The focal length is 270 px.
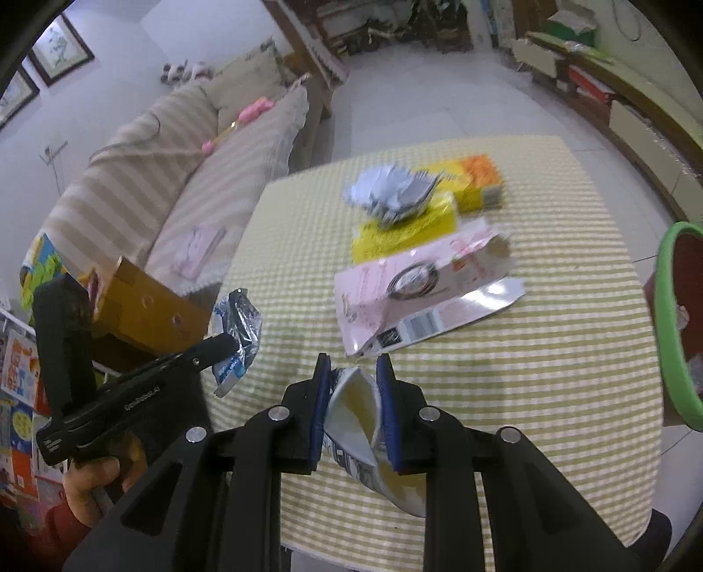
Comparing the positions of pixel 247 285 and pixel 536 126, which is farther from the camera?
pixel 536 126

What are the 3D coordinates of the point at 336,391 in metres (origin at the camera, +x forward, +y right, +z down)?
(0.103, -0.006, 0.038)

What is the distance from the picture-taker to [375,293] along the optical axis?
0.22m

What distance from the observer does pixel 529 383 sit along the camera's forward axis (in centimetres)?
17.9

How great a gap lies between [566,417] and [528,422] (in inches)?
1.44

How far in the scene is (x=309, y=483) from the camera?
8.07 inches

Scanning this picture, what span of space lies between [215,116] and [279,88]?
0.41 meters

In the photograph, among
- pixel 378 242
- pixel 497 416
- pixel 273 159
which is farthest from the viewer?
pixel 273 159

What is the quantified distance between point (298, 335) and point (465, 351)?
172 millimetres

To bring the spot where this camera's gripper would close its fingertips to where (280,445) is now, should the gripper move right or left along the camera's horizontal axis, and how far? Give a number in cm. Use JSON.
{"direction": "left", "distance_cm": 2.2}

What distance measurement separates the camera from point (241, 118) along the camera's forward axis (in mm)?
1089

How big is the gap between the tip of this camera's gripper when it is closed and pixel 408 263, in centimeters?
11.3

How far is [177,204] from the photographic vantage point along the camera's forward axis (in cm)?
91.6

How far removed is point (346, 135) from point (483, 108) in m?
0.83

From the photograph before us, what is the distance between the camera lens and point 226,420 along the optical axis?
0.27m

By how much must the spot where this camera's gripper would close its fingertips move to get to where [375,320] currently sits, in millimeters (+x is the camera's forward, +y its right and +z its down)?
(98, 19, -16)

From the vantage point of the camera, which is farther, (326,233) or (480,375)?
(326,233)

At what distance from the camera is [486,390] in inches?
7.59

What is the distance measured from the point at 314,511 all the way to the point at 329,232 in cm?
32.3

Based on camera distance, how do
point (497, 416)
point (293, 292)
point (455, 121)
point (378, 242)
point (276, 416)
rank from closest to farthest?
1. point (276, 416)
2. point (497, 416)
3. point (378, 242)
4. point (293, 292)
5. point (455, 121)

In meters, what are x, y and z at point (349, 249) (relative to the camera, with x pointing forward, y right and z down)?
(0.319, -0.002, -0.056)

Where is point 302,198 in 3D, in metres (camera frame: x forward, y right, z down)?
(0.407, -0.078, -0.156)

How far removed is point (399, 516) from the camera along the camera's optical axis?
0.17 meters

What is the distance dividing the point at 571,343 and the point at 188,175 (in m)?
1.41

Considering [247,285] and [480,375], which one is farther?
[247,285]

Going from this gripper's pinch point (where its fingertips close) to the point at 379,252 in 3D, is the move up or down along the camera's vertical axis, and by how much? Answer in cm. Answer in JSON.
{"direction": "up", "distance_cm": 8.0}

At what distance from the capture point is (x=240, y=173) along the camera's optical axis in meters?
0.74
